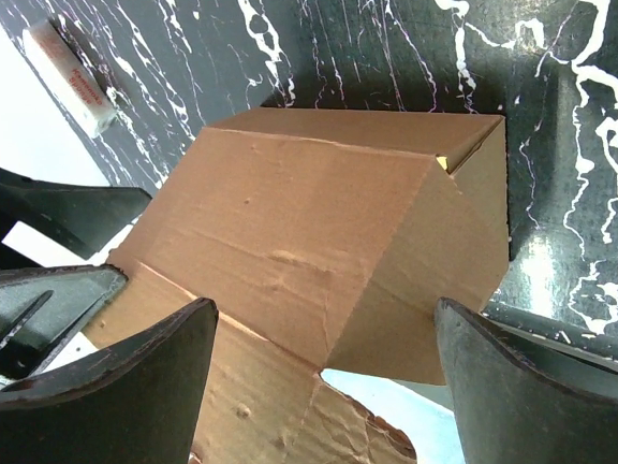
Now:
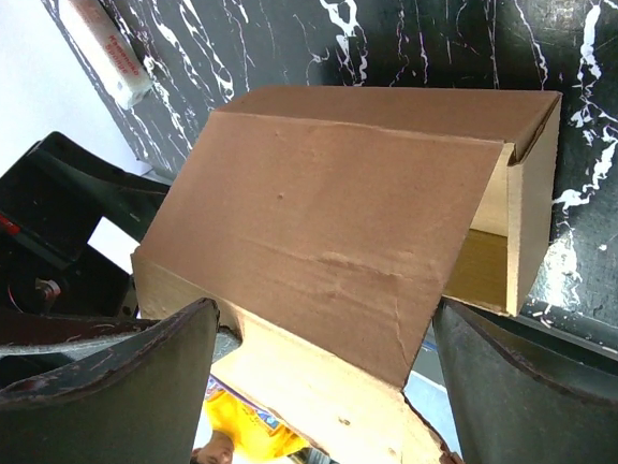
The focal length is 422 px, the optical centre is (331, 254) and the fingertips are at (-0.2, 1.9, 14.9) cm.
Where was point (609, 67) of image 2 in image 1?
[480, 78]
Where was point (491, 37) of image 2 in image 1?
[387, 57]
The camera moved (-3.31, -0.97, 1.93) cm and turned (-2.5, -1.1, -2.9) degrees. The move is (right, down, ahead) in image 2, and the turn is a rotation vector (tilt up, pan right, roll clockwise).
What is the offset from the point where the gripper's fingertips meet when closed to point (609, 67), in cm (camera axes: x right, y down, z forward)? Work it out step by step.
Match in image 1: (480, 78)
Lens distortion: small
Without the rotation = (480, 78) rotated by (2.5, 1.1, 2.9) degrees = (502, 63)
Disparity in x = 502 - 609 = -107 px
Pixels from centre = 502 - 331 = 171 px
Depth = (focal length * move right - pixels from centre * move ahead) / disparity = (422 * (-3.31) - 171 * 1.93) / (-107) = (-1396.82 - 330.03) / (-107) = -1726.85 / (-107) = 16.1 cm
Right of the camera: about 10.8 cm
Down from the camera: about -7.3 cm
Offset = (right, down, depth) - fingertips = (10.8, -7.3, 16.1) - (-0.2, 1.9, 14.9) = (11.0, -9.2, 1.2) cm
Between the fingers? no
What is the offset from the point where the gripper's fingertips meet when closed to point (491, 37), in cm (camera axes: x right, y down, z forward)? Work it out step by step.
Match in image 1: (387, 57)
Lens distortion: small
Without the rotation = (387, 57) rotated by (2.5, 1.1, 2.9) degrees = (407, 37)
Disparity in x = 407 - 491 = -84 px
Pixels from centre = 407 - 331 = 76 px
Depth = (focal length * move right - pixels from centre * move ahead) / disparity = (422 * (-3.31) - 76 * 1.93) / (-84) = (-1396.82 - 146.68) / (-84) = -1543.5 / (-84) = 18.4 cm
Right of the camera: about 7.1 cm
Down from the camera: about -9.6 cm
Offset = (right, down, depth) - fingertips = (7.1, -9.6, 18.4) - (-0.2, 1.9, 14.9) = (7.3, -11.5, 3.5) cm
Between the fingers? no
